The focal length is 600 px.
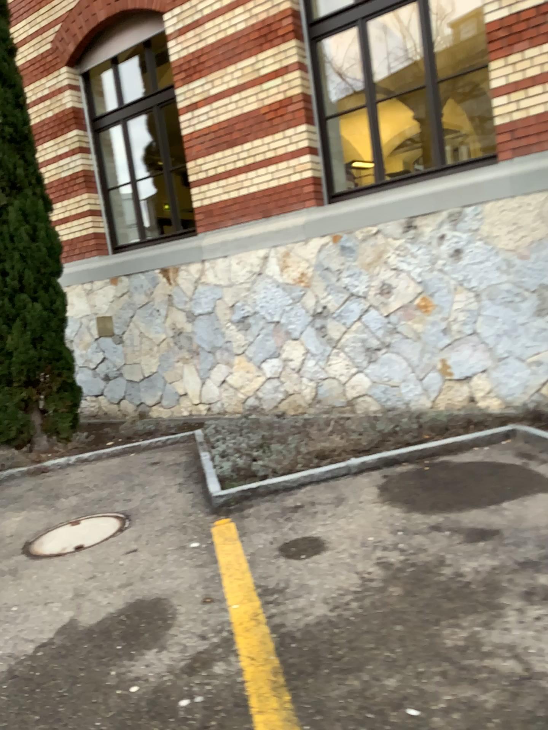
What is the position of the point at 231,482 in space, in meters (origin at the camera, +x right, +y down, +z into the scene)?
(-0.30, 0.92, 4.40)

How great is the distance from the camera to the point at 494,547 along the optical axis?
2830 mm

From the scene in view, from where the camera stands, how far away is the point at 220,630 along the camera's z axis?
2.55m

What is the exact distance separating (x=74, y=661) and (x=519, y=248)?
13.5 ft

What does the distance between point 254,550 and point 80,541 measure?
4.20 feet

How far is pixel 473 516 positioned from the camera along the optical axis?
10.5 feet

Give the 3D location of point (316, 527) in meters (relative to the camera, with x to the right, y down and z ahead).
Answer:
(0.25, 0.98, 3.44)

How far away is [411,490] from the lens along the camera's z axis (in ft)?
12.3

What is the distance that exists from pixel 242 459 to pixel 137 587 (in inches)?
62.2

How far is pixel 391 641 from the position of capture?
2.27 metres

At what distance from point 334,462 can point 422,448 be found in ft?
2.18

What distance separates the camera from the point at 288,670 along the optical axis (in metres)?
2.21

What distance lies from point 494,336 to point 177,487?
2860 millimetres

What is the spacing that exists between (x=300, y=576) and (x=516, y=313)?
9.78ft

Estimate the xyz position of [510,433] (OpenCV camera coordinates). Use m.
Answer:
(1.79, 0.57, 4.51)

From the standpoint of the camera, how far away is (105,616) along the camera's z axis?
2.84m

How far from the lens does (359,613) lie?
2492mm

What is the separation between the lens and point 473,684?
1969 millimetres
